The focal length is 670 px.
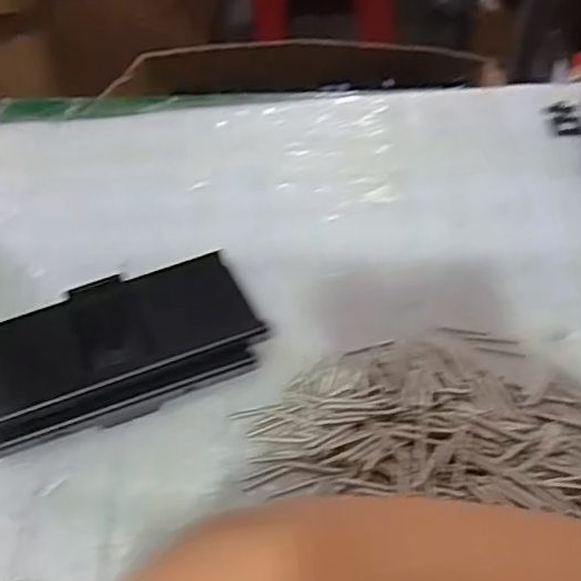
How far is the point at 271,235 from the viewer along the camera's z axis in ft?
1.602

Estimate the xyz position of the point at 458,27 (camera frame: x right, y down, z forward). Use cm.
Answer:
(43.9, -68.6, 182.9)

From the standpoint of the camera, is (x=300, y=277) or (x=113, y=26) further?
(x=113, y=26)

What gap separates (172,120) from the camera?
21.80 inches

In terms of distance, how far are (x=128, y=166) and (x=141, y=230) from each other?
6.3 cm

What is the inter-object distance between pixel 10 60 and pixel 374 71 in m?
0.898

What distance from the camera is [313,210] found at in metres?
0.502

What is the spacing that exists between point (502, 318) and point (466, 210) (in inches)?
3.75

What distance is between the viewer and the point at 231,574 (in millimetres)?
204

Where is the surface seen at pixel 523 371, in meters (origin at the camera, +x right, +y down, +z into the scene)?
(0.140, 0.049, 0.407)

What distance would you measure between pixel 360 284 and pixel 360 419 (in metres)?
0.112

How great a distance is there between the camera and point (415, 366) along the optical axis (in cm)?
40.5

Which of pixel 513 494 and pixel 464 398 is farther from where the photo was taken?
pixel 464 398

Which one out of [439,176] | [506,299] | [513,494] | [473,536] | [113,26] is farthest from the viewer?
[113,26]

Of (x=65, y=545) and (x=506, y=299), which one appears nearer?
(x=65, y=545)

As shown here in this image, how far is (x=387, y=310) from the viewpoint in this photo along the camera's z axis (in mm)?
447

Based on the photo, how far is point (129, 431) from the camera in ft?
1.328

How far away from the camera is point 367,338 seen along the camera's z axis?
43.1cm

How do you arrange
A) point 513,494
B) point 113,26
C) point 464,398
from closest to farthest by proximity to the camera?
point 513,494
point 464,398
point 113,26

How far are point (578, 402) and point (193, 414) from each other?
0.230 metres

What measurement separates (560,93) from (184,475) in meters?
0.434

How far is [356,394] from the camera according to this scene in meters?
0.398

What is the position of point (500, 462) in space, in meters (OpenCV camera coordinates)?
(0.112, 0.092, 0.359)
